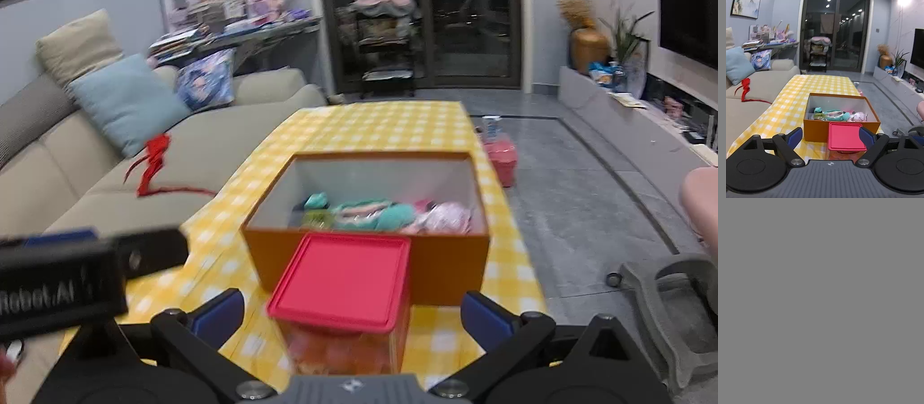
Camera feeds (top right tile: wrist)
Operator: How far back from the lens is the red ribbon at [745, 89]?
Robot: around 71.8 centimeters
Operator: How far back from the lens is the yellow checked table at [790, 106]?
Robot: around 62.6 centimeters
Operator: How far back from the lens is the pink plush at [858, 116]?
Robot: around 50.7 centimeters
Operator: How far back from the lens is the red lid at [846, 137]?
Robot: around 31.9 centimeters
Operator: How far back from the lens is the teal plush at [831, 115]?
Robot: around 52.3 centimeters
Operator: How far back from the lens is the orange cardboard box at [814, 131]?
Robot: around 39.5 centimeters
